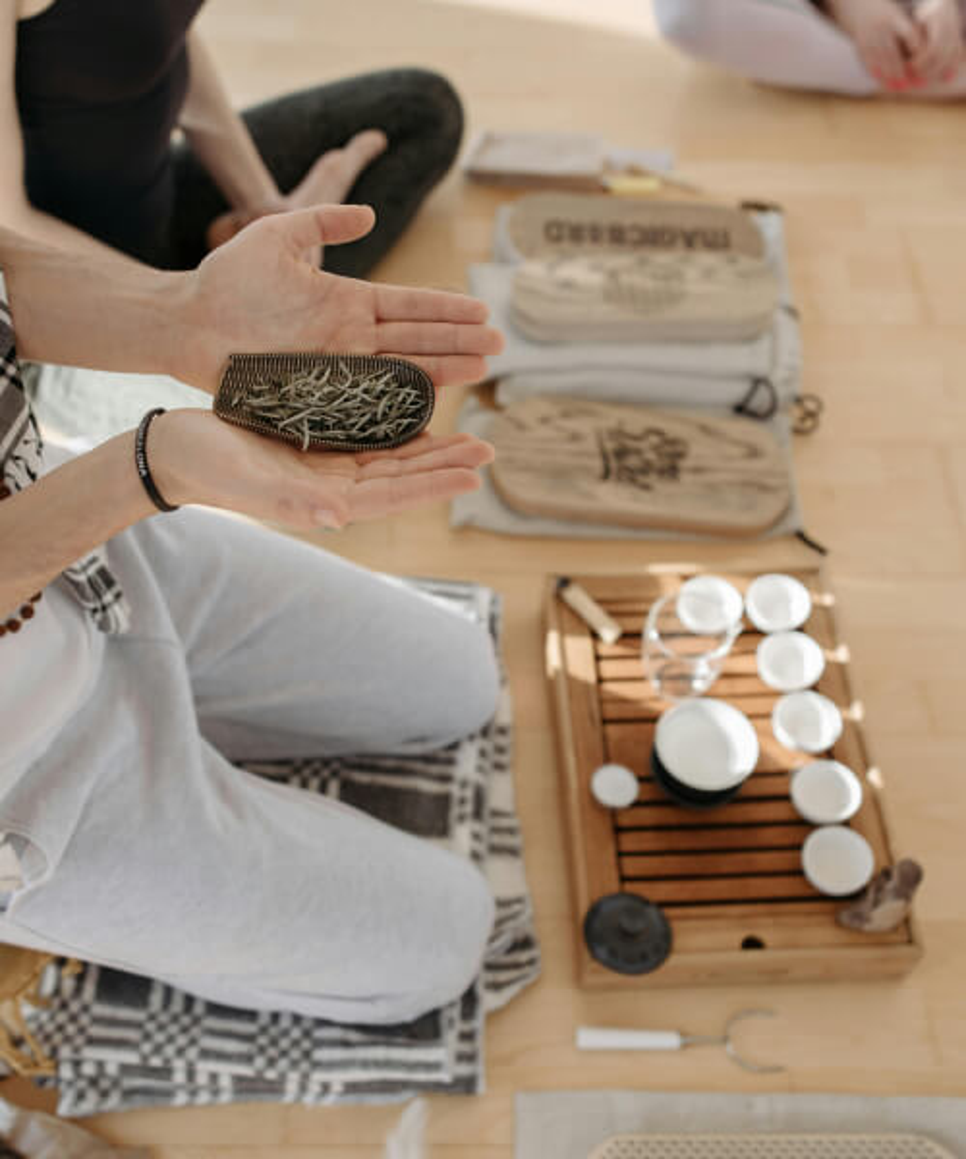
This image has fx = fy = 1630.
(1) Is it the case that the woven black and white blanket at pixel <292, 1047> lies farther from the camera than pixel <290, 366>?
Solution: Yes
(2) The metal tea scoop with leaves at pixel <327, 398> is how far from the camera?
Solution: It's 116.9 centimetres away.
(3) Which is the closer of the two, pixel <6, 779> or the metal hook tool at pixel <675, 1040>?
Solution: That's pixel <6, 779>.
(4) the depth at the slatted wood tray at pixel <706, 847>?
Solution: Depth: 148.8 centimetres.
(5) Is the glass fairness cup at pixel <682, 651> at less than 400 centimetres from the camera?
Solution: Yes
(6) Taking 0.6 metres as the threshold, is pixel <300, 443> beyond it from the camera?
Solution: Yes
